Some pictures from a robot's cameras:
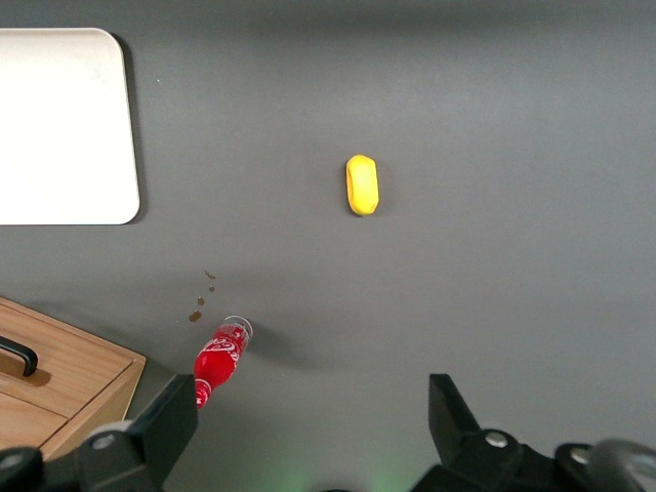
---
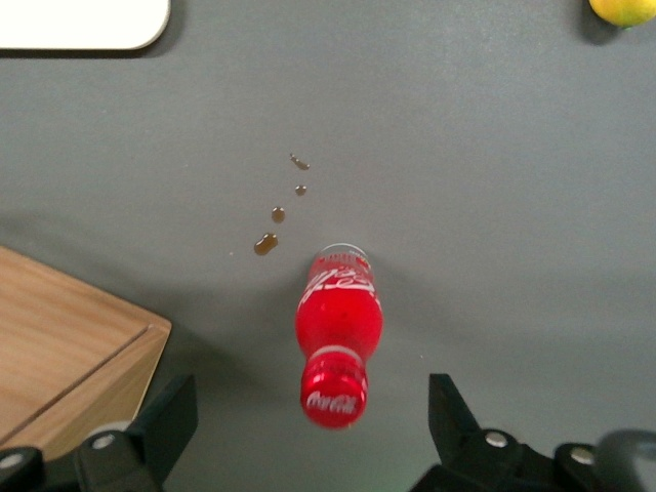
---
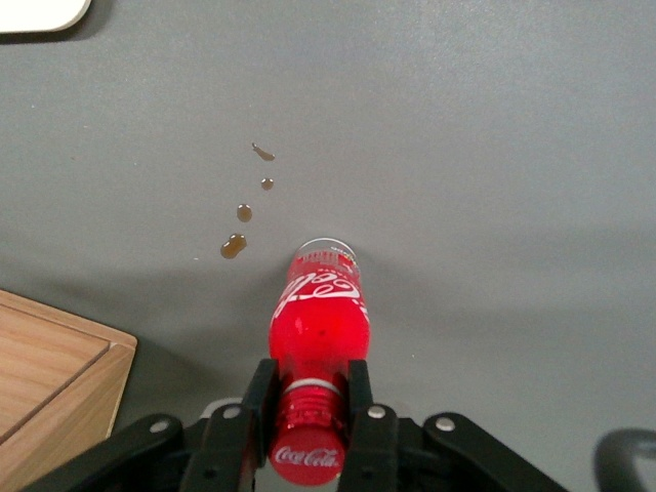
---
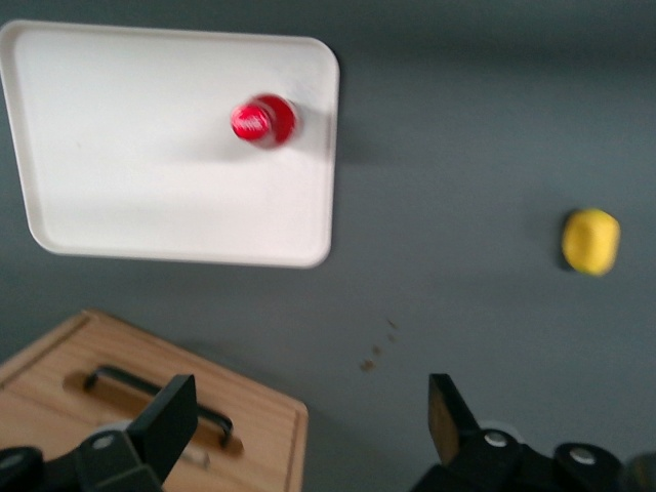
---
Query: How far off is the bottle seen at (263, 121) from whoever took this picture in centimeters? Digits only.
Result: 29.5
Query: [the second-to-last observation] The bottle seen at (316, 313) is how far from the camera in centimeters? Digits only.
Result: 18.4
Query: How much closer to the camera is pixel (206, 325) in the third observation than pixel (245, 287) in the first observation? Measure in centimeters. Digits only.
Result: 29.8
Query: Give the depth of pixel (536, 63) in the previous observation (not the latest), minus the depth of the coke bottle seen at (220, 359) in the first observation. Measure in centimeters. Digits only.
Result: -24.0
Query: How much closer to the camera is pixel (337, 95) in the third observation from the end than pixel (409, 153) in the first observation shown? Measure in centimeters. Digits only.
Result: 25.9
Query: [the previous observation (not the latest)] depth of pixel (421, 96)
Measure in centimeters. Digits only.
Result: 27.5
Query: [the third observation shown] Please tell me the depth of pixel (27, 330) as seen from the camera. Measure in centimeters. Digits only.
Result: 27.4
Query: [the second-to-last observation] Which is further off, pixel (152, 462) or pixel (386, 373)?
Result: pixel (386, 373)
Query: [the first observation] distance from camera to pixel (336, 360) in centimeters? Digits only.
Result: 64.2
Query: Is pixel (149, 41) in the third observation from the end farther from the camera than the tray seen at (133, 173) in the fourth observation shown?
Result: no
